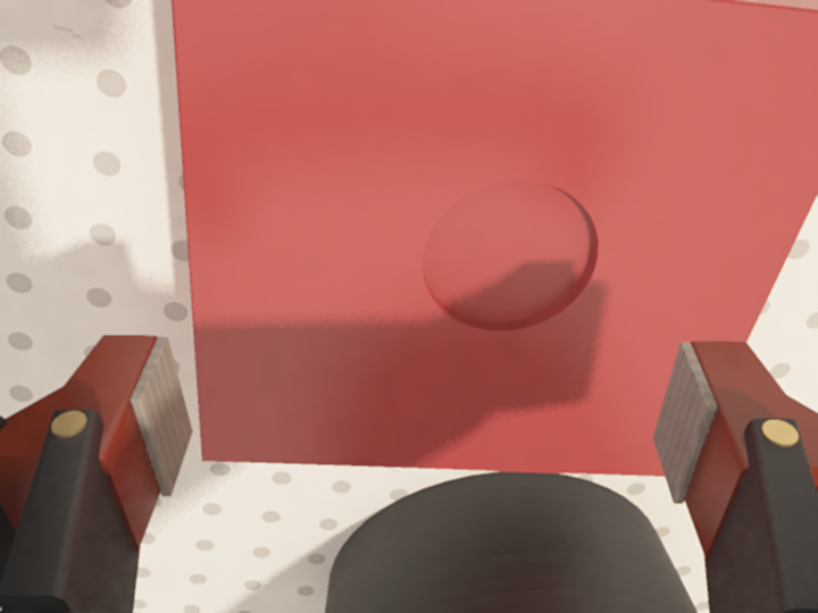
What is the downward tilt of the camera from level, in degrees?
54
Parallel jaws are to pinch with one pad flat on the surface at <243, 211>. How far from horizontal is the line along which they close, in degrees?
90
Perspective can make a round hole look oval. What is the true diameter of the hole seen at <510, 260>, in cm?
3.8
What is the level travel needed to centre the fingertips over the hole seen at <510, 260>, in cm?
2.2
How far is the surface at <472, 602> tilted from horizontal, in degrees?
87
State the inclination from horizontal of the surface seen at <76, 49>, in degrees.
0
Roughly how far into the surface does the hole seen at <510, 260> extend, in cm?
0.3
